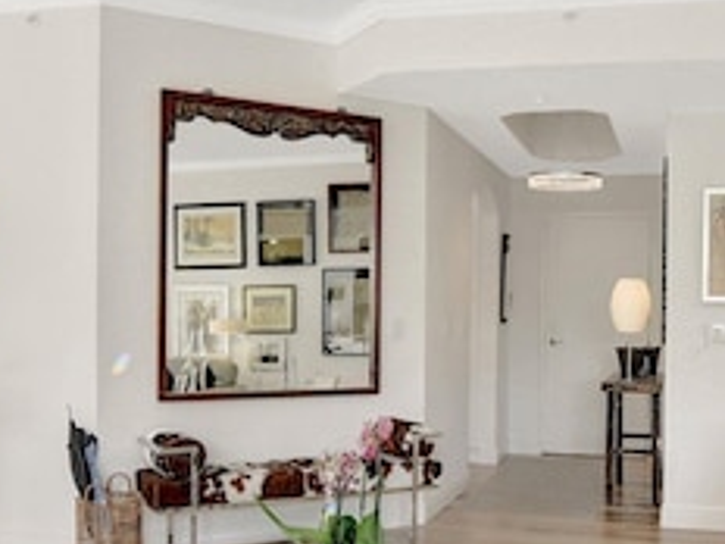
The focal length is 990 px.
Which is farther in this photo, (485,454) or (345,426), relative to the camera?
(485,454)

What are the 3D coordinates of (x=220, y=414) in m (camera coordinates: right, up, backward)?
(-0.72, -0.75, -5.22)

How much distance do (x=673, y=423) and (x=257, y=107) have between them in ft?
9.53

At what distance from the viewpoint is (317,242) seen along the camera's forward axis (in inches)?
218

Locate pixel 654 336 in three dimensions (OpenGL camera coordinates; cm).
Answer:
(252, -55, -826)

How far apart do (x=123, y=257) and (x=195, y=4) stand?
1.33m

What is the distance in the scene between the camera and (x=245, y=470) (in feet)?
16.4

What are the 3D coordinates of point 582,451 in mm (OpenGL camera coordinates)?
(1944, -1578, -8450)

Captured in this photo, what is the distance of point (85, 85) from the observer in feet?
16.5

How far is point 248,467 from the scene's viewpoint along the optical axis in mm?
5031

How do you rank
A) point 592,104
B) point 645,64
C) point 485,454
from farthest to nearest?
point 485,454, point 592,104, point 645,64

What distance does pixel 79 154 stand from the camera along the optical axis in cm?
503

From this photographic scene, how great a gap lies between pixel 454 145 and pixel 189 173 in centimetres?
189

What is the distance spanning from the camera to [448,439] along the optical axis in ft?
20.5

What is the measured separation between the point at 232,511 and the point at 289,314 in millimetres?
1081

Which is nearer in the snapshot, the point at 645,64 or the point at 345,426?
the point at 645,64

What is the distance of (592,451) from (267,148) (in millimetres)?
4517

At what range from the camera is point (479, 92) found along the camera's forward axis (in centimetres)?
522

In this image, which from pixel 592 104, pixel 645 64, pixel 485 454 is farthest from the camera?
pixel 485 454

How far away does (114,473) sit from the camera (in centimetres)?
492

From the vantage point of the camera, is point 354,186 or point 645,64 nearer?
point 645,64

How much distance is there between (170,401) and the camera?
16.8 feet

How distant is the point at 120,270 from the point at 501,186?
4.14 m
